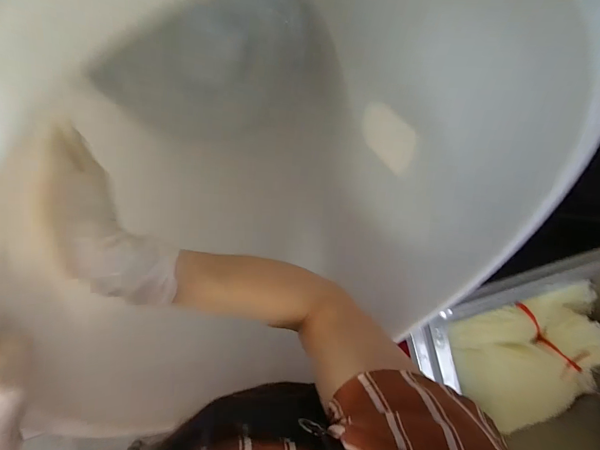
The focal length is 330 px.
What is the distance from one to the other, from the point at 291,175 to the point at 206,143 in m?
0.17

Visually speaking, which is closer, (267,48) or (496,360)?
(267,48)

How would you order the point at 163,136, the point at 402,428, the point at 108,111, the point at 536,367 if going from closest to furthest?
the point at 402,428, the point at 108,111, the point at 163,136, the point at 536,367

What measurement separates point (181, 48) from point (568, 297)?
3.222 ft

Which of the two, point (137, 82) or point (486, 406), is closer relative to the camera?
point (137, 82)

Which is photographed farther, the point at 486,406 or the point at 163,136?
the point at 486,406

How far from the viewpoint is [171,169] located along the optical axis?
0.59 meters

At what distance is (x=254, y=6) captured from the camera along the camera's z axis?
0.54 meters

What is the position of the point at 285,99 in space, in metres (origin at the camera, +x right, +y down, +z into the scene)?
(-0.026, -0.224, 0.592)

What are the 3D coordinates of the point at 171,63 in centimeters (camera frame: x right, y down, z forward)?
(-21.2, -26.6, 55.6)

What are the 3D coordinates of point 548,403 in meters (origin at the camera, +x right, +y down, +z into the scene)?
(0.606, 0.435, 0.756)

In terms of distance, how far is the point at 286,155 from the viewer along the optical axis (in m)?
0.62

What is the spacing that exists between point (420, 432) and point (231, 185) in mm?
517

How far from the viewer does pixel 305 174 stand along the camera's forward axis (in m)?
0.60

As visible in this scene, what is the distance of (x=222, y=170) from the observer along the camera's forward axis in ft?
2.04

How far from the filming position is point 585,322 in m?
0.74

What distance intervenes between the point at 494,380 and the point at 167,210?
0.84 meters

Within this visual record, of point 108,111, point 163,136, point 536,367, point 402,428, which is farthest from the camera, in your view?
point 536,367

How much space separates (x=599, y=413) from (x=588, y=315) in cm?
27.2

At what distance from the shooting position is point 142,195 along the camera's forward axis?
0.57 meters

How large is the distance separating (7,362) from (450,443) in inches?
9.65

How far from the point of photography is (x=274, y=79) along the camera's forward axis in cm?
58.5

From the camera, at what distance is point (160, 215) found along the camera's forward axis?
587 mm
